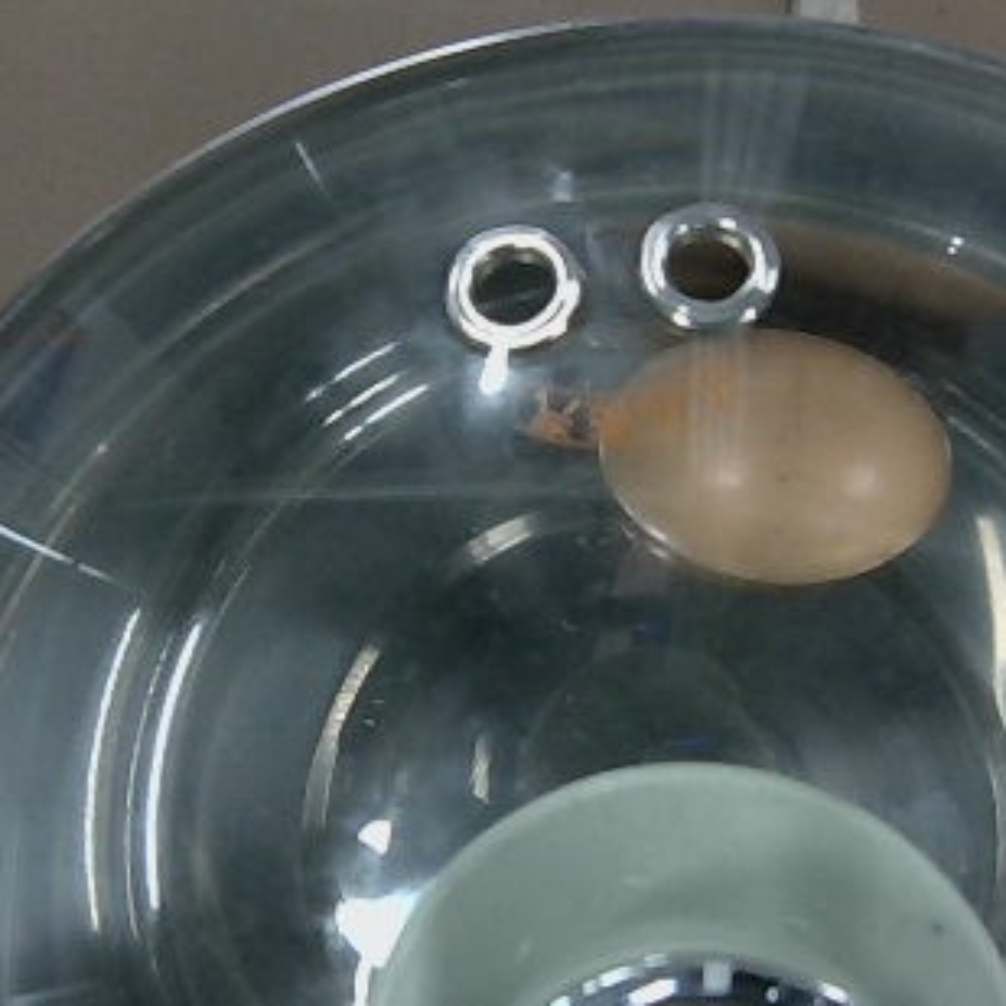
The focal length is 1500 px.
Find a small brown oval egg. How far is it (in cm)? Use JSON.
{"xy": [773, 454], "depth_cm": 24.3}
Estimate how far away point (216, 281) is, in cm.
19.8
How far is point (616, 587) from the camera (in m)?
0.276
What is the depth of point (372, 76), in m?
0.191
